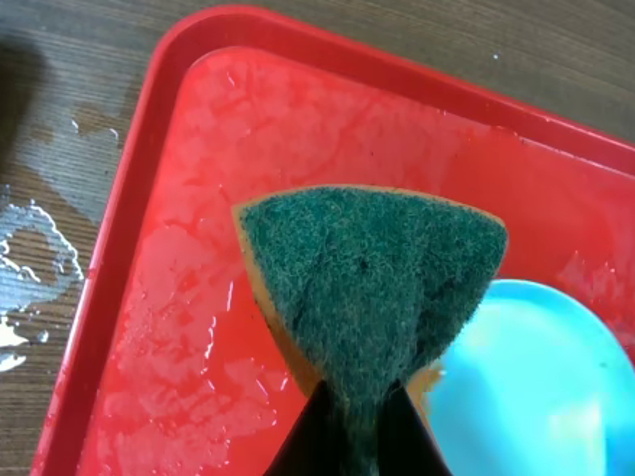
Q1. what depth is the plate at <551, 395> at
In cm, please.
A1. 26.3 cm

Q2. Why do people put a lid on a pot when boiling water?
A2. A lid traps heat and steam, so the water boils faster and uses less energy.

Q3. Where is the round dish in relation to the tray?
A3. The round dish is on the tray.

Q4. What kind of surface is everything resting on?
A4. A wet, dark wood-grain surface

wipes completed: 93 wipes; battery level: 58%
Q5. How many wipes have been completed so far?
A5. 93 wipes

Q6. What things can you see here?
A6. I can see a green and orange sponge, a red tray, a light blue round dish and the dark tips of a gripper.

